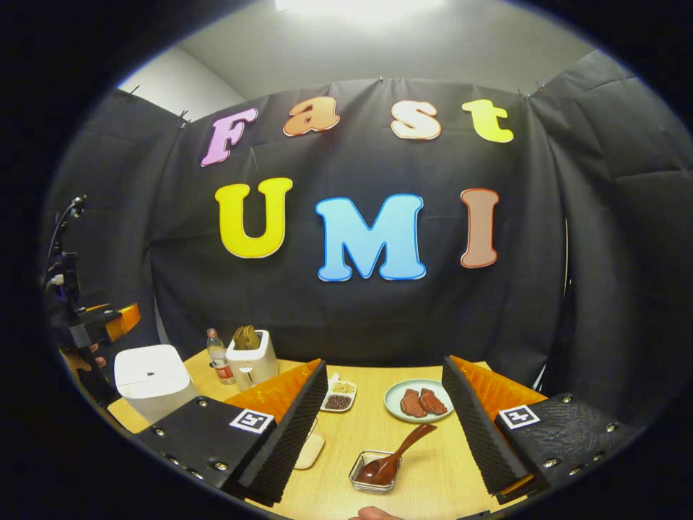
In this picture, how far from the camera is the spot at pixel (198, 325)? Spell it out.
Eighty-two centimetres.

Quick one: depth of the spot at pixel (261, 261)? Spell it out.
Eighty-two centimetres.

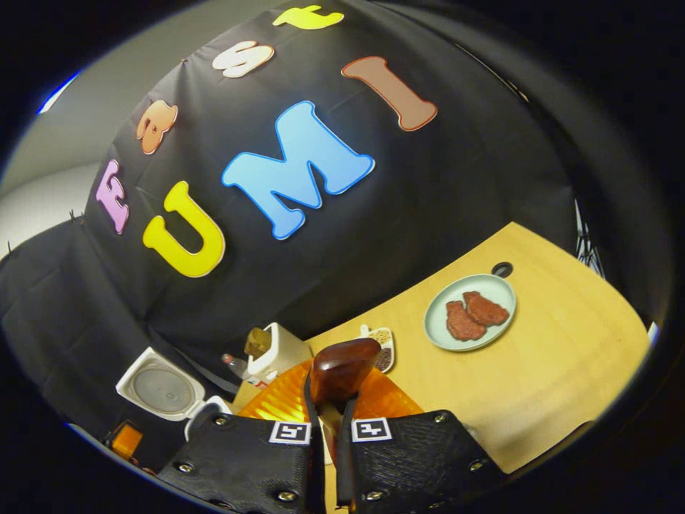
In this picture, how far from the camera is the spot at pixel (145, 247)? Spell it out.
Sixty-one centimetres.

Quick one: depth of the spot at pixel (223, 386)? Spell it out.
Ninety-one centimetres.

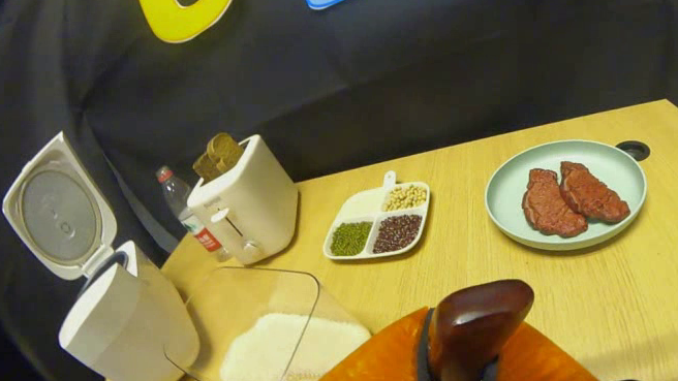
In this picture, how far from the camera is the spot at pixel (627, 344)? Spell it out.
Seventeen centimetres.

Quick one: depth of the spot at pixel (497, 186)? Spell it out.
Forty-one centimetres.

